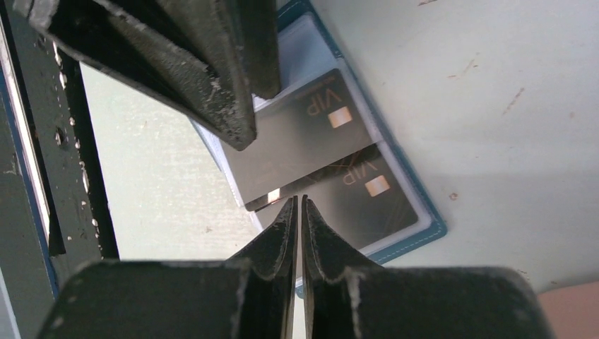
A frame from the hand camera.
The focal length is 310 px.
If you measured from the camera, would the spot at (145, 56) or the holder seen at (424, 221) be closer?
The spot at (145, 56) is in front.
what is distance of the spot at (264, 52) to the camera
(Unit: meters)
Roughly 0.162 m from the viewpoint.
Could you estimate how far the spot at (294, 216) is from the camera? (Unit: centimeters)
11.7 cm or so.
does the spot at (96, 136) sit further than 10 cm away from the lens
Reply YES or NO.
YES
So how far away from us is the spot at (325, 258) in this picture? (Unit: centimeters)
Depth: 7.8 cm.
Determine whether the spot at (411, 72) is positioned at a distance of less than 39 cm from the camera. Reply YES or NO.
YES
